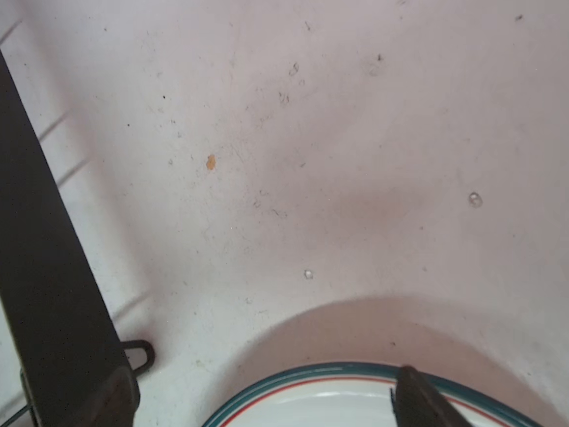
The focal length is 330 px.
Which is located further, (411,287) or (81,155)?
(81,155)

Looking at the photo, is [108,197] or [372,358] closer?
[372,358]

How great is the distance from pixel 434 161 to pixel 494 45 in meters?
0.052

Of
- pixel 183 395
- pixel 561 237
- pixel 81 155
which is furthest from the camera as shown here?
pixel 81 155

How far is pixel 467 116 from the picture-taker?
14.7 centimetres

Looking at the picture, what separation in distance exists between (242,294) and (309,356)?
41mm

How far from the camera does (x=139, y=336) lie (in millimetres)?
179

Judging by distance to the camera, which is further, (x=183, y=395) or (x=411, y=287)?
(x=183, y=395)

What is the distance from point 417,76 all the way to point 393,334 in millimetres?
109

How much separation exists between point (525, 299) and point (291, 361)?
100 millimetres

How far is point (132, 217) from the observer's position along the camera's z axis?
0.602 ft

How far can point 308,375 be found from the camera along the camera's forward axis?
140 mm

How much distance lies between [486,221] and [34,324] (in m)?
0.190

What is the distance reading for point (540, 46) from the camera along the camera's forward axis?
5.54 inches

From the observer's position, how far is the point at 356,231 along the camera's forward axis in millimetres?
156

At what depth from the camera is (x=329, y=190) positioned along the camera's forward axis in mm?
160

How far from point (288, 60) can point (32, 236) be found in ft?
0.487

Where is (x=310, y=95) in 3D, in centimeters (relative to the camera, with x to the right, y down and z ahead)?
(1.2, -5.5, 16.4)

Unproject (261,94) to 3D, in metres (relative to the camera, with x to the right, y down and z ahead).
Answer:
(-0.013, -0.059, 0.170)

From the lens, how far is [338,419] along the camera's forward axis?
147 mm

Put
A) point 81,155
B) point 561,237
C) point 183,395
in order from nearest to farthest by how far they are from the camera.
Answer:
point 561,237
point 183,395
point 81,155

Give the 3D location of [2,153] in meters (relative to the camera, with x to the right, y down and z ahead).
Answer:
(-0.145, -0.029, 0.157)

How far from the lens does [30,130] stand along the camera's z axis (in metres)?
0.180
